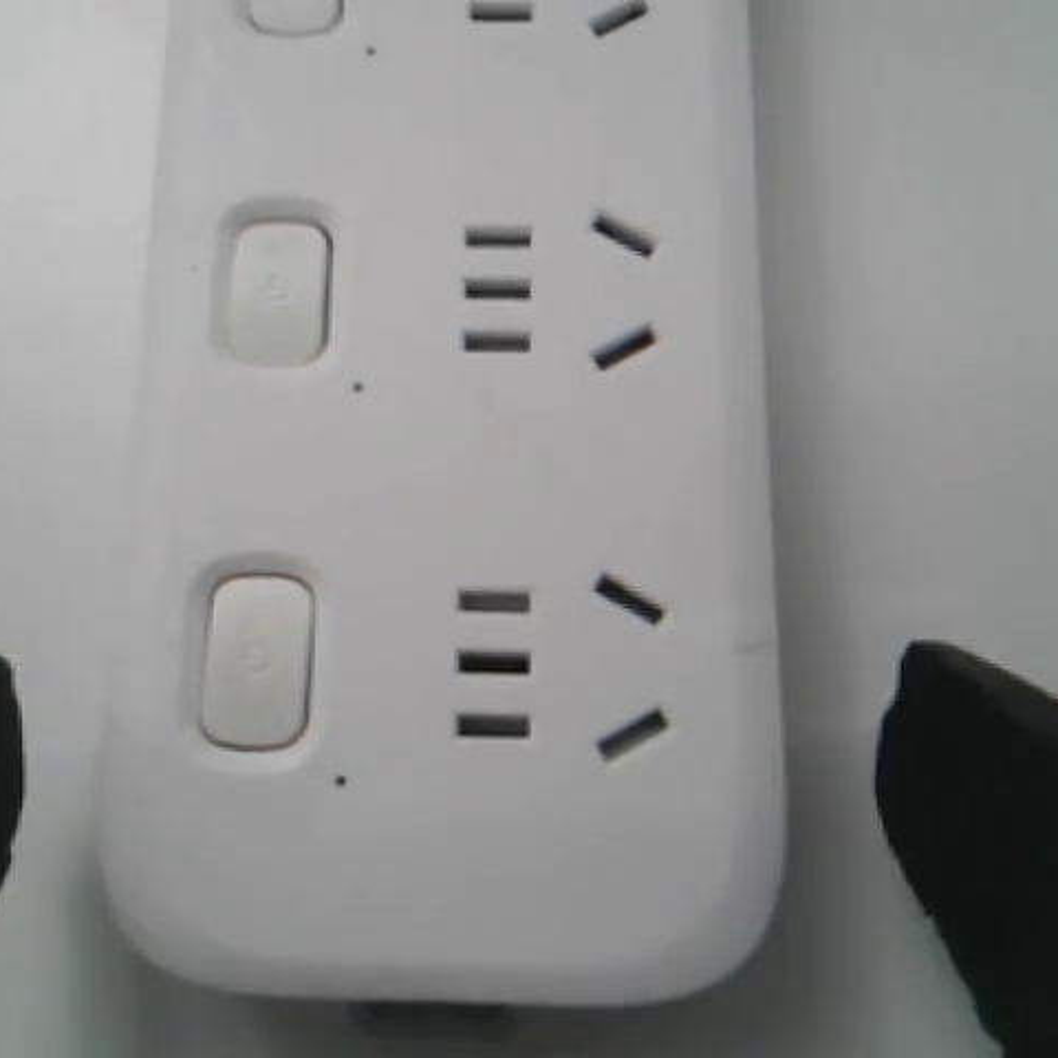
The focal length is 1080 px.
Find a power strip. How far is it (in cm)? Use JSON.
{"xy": [444, 739], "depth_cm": 10.0}
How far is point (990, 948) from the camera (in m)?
0.10
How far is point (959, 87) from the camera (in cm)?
15.9
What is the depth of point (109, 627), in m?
0.14
